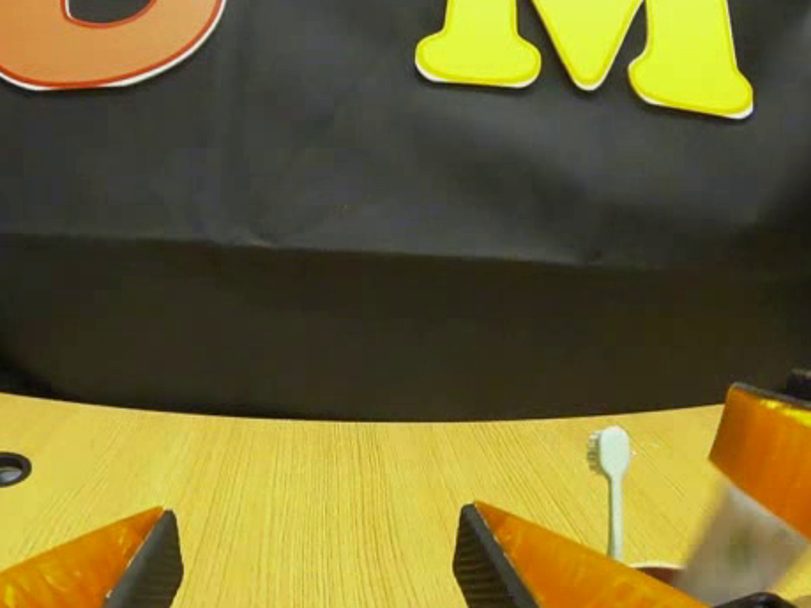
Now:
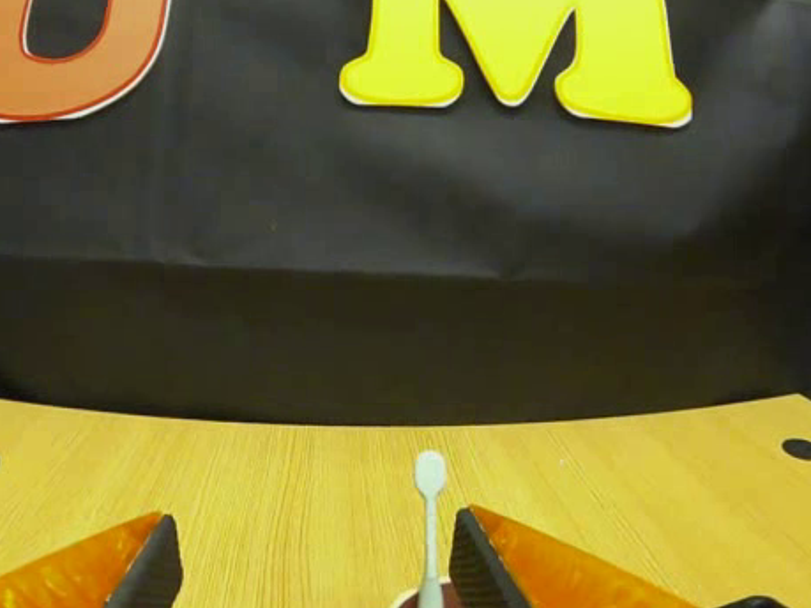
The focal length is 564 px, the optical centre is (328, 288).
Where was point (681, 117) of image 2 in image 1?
[743, 109]
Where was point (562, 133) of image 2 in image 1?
[635, 119]
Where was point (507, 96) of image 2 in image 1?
[584, 80]
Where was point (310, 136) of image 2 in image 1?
[382, 113]
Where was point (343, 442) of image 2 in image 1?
[413, 440]
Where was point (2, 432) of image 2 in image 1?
[28, 432]
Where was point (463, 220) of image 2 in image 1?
[542, 204]
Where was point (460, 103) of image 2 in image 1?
[537, 85]
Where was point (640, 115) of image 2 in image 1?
[707, 105]
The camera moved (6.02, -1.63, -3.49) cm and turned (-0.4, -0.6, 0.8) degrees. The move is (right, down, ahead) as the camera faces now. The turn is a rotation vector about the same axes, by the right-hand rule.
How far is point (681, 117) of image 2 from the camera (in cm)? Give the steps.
Same point in image 1: (743, 109)
Lens distortion: too large to triangulate
Depth by eye ≈ 42.9 cm
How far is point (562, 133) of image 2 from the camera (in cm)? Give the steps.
Same point in image 1: (635, 119)
Lens distortion: too large to triangulate
Depth by eye ≈ 44.1 cm
